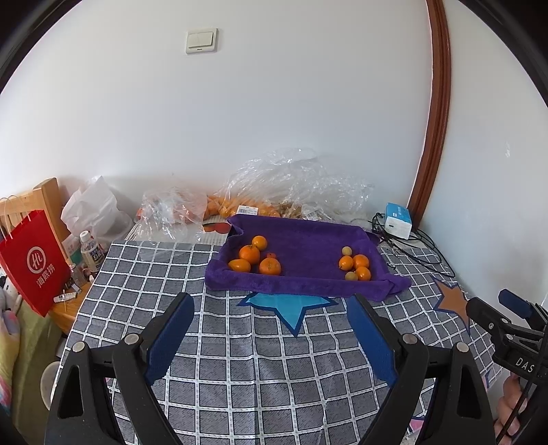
closer one? the surface at column 292, row 400 / the purple towel at column 308, row 253
Reply in plain English.
Weighing the surface at column 292, row 400 against the purple towel at column 308, row 253 for camera distance, the nearer is the surface at column 292, row 400.
How far from the camera would you say the surface at column 162, row 73 is? Report lengths in m. Reply in plain English.
The z-distance from the camera to the surface at column 162, row 73 is 0.407 m.
Compare the surface at column 218, row 238 with the surface at column 432, row 349: which one is closer to the camera? Reply in plain English.
Comparing the surface at column 218, row 238 and the surface at column 432, row 349, the smaller distance from the camera belongs to the surface at column 432, row 349.
Which one's nearer, the surface at column 314, row 116 or the surface at column 264, row 393? Reply in plain English.
The surface at column 314, row 116 and the surface at column 264, row 393 differ in depth, and the closer of them is the surface at column 264, row 393.
How far away does the surface at column 322, row 90 sit from the point where this was shot? Report lengths in m. Reply in plain English.
The distance from the camera to the surface at column 322, row 90 is 0.488 m.
